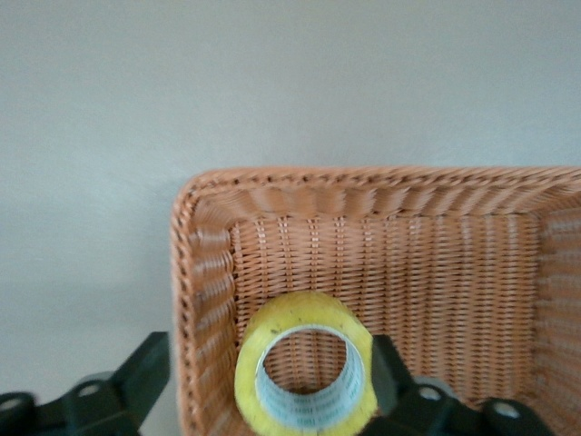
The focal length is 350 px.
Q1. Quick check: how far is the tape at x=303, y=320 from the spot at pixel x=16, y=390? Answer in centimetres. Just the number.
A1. 25.6

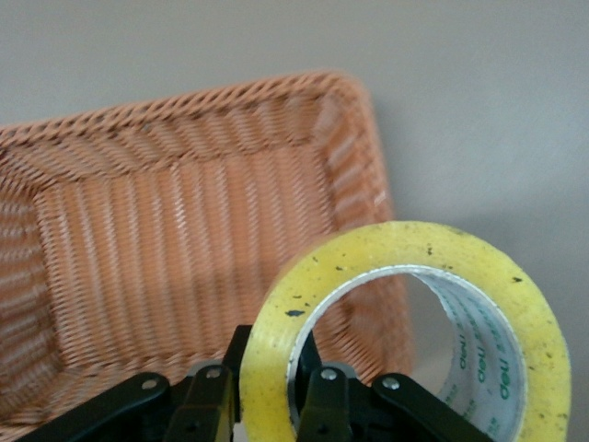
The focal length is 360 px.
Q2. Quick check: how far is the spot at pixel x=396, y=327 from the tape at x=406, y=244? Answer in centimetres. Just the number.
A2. 15.0

